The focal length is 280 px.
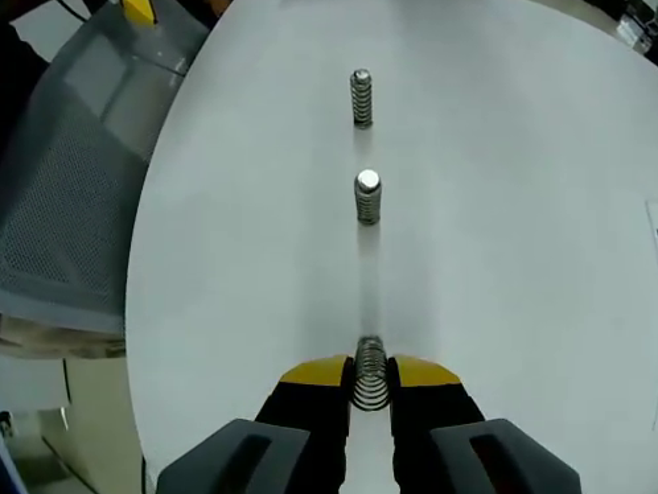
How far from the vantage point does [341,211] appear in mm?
205

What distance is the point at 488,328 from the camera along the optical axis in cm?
16.9

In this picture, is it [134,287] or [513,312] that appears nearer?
[513,312]

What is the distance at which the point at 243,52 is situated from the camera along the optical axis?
0.914ft

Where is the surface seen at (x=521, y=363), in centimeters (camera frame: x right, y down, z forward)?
(13.8, 8.9, 15.8)

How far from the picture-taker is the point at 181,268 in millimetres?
213

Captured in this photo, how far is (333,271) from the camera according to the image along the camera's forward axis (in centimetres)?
19.5

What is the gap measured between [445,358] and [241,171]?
0.715 ft

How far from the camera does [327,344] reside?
18.3cm

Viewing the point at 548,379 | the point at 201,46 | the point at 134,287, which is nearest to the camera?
the point at 548,379

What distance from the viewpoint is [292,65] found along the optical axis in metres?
0.257

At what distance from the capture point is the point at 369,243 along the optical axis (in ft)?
0.645

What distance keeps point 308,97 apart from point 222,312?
205mm

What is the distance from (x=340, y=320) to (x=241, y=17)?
0.450 meters

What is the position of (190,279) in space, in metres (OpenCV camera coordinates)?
(-0.114, 0.027, 0.209)

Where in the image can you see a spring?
(367, 377)

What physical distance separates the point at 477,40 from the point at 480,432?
0.388 m

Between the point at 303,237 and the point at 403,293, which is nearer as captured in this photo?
the point at 403,293
